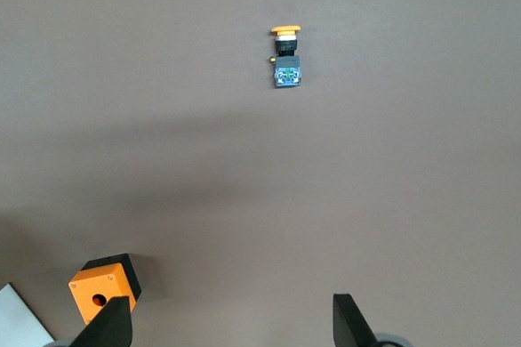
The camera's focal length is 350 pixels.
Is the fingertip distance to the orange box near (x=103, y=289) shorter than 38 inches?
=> Yes.
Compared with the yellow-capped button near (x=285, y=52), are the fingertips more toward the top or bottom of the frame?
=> The fingertips are closer to the bottom edge than the yellow-capped button near (x=285, y=52).
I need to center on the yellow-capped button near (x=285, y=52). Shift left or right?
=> Right, as far as I can tell.
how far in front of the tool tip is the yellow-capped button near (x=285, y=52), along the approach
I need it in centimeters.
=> 31.5 centimeters ahead.
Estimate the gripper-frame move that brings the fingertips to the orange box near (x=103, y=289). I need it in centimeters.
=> It's 21.1 centimeters left, 14.9 centimeters down and 33.3 centimeters forward in the gripper's frame.
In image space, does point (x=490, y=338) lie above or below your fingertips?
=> Point (x=490, y=338) appears below the fingertips in the photo.
